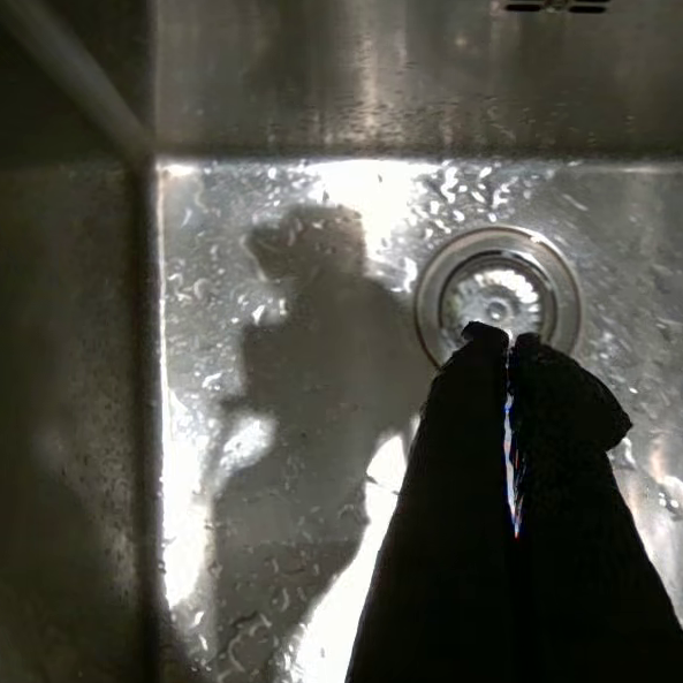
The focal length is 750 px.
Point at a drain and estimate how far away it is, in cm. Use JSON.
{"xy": [496, 278], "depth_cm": 51.8}
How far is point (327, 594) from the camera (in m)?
0.510
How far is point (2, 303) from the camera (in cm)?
30.9
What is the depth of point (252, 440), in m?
0.508
